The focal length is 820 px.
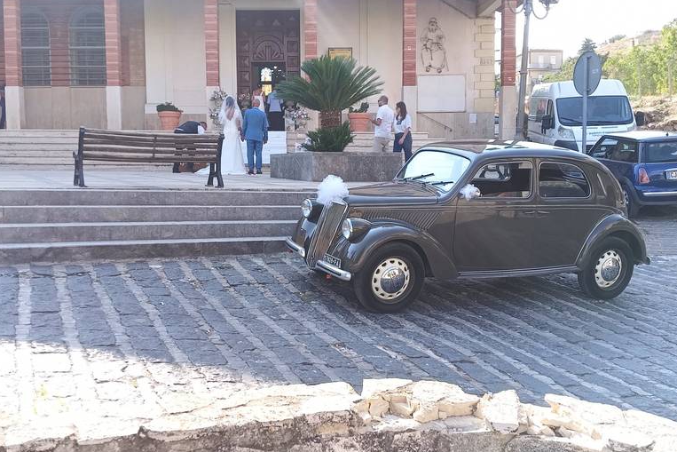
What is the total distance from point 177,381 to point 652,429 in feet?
10.3

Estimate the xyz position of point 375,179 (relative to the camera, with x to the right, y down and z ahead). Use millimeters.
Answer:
(613, -759, 13534)

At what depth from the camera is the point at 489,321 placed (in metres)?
7.50

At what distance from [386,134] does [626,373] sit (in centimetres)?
1105

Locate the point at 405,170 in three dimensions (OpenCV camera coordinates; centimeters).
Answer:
(74, -60, 901)

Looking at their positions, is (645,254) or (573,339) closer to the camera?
(573,339)

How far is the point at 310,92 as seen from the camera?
13.6 metres

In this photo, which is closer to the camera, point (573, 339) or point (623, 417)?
point (623, 417)

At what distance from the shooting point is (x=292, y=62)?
27149 millimetres

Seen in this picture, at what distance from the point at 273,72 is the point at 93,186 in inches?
663

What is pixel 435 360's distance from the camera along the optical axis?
6.23 meters

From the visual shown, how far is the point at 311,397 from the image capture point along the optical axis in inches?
126

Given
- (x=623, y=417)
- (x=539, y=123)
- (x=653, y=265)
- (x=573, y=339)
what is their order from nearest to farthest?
1. (x=623, y=417)
2. (x=573, y=339)
3. (x=653, y=265)
4. (x=539, y=123)

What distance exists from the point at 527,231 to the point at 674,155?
311 inches

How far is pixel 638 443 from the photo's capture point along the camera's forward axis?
297 centimetres

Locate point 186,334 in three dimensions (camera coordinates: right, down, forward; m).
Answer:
(-1.20, 0.86, 6.45)

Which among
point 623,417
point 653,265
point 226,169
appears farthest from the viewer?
point 226,169

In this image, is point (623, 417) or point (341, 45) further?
point (341, 45)

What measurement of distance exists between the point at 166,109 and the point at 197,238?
592 inches

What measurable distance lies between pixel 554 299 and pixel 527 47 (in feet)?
40.7

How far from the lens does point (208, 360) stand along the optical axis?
585cm

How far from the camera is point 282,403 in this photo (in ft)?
10.1

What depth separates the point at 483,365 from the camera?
6.18 metres
